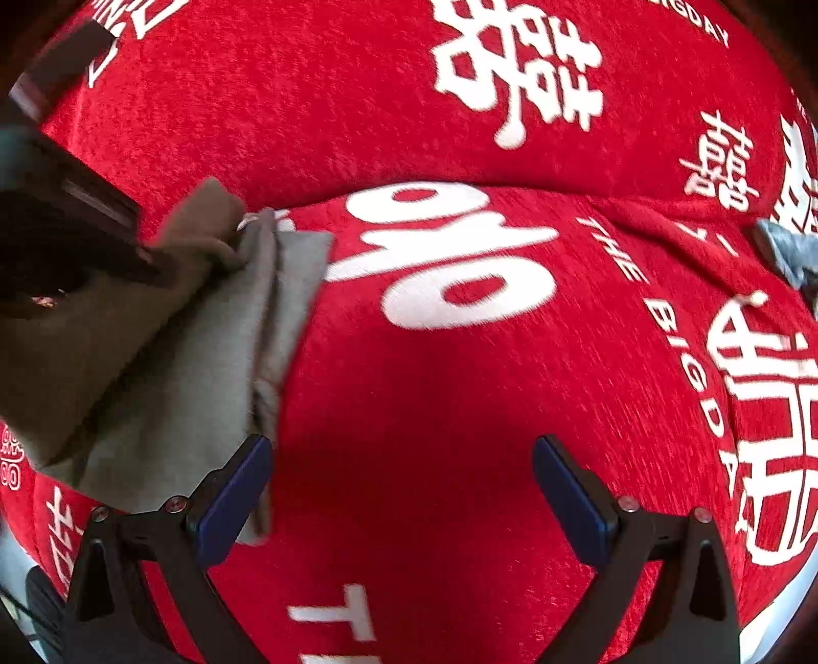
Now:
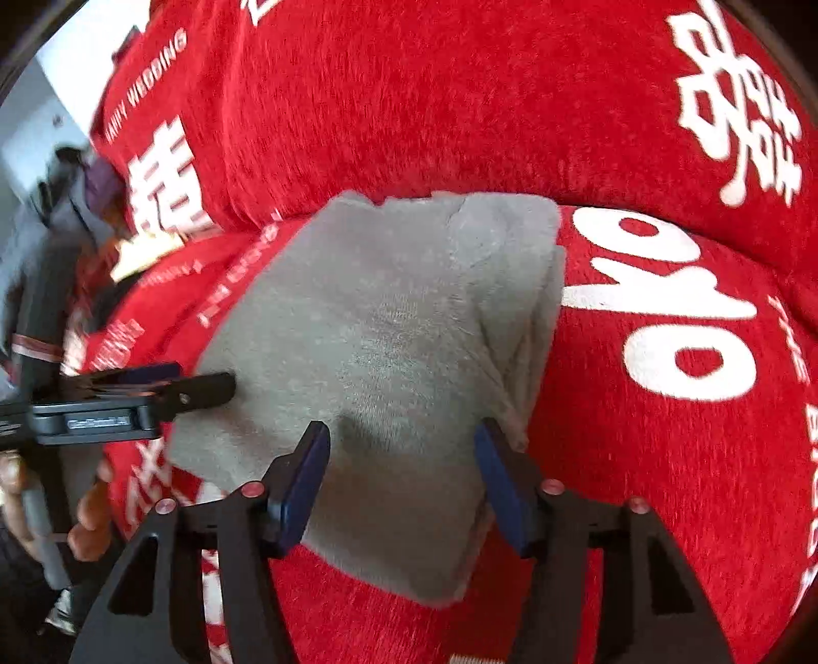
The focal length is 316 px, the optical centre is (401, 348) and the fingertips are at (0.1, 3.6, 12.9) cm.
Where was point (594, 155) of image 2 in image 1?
[357, 144]
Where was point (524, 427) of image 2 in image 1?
[276, 391]
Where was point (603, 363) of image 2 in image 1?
[362, 318]
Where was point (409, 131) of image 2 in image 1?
[202, 167]
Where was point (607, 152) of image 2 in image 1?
[368, 138]
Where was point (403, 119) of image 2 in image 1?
[195, 158]
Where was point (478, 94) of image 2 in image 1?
[250, 122]
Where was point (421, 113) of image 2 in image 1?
[209, 149]
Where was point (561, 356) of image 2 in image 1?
[321, 323]
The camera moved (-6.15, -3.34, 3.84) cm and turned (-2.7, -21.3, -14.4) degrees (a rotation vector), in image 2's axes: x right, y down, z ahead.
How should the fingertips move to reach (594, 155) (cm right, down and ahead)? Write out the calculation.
Same point in image 1: (357, 144)
Lens distortion: too large to triangulate
Depth ≈ 18.3 cm
Right of the camera ≈ 15.6 cm
Down from the camera ≈ -15.6 cm
From the fingertips = (right, down, depth) − fingertips = (15.6, -15.6, 18.3) − (0.1, 3.6, 12.9) = (15.5, -19.2, 5.4) cm
Is that point where the fingertips would close? no
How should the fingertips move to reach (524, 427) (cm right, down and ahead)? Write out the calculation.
Same point in image 1: (276, 391)
Lens distortion: too large to triangulate
Depth ≈ 14.3 cm
Right of the camera ≈ 6.1 cm
Down from the camera ≈ 3.9 cm
From the fingertips = (right, down, depth) − fingertips = (6.1, 3.9, 14.3) − (0.1, 3.6, 12.9) = (6.0, 0.3, 1.4) cm
Is that point where the fingertips would close? no
